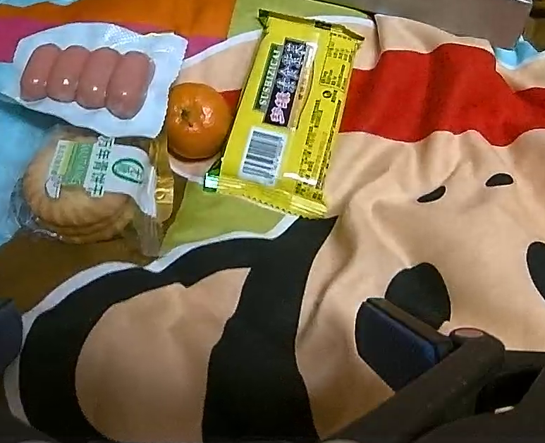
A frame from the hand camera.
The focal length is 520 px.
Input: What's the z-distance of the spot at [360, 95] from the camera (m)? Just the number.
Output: 0.268
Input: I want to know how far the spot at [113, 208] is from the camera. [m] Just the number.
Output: 0.201
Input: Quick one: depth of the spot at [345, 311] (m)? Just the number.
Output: 0.184
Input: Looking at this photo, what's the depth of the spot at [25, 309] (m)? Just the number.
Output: 0.158
